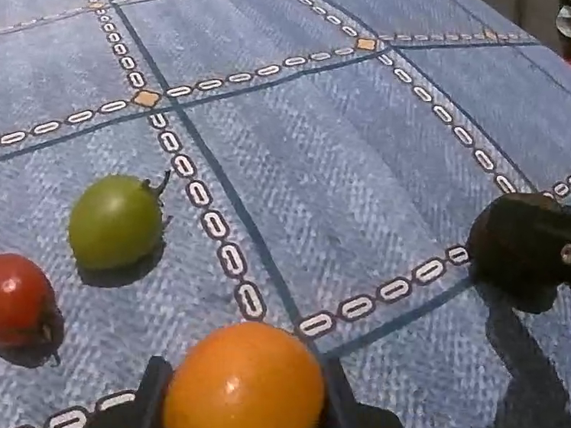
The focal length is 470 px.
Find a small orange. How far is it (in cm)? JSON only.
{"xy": [244, 400], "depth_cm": 9.5}
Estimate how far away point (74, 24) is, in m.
0.253
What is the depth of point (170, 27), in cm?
25.1
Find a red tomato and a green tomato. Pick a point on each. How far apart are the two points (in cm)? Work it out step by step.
Red tomato: at (14, 296), depth ≈ 11.7 cm
Green tomato: at (116, 217), depth ≈ 13.7 cm
Gap across the image ≈ 3.3 cm
Depth gap = 13.7 − 11.7 = 2.0 cm
Straight-line distance = √(gap across the image² + depth gap²) = √(3.3² + 2.0²) = 3.9 cm
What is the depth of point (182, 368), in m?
0.104
